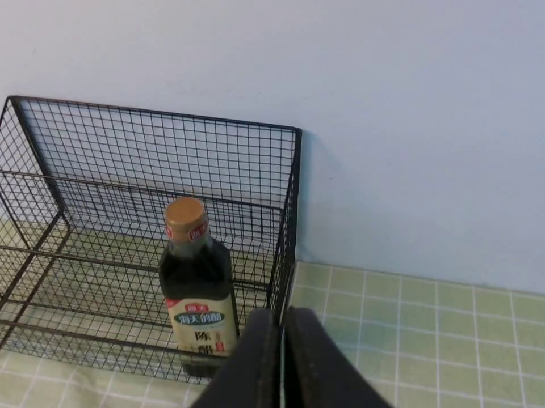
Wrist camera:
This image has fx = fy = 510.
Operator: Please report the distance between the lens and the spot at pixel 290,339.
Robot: Approximately 100 millimetres
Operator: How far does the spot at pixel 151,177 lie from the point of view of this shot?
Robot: Approximately 696 millimetres
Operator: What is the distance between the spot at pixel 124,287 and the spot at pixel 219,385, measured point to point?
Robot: Approximately 690 millimetres
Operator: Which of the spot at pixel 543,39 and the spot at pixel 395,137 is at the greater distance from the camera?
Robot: The spot at pixel 395,137
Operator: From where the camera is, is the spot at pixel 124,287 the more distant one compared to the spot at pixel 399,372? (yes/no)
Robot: Yes
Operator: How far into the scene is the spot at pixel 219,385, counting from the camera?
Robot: Approximately 82 millimetres
